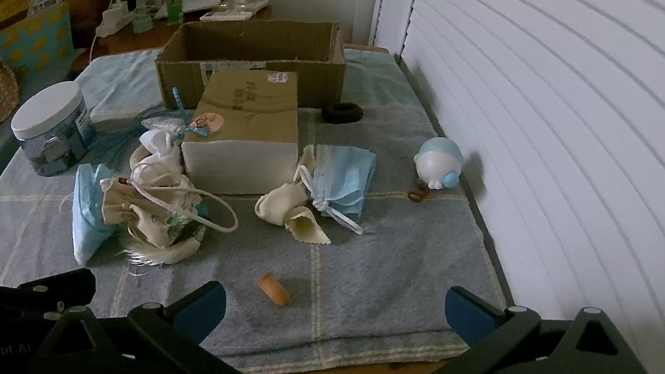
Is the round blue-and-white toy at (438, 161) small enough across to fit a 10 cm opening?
yes
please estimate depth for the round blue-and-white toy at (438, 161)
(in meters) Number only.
0.304
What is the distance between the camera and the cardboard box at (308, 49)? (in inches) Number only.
18.3
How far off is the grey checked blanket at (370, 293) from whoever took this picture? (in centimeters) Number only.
24.1
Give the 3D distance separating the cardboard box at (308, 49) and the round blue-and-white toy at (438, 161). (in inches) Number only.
11.1
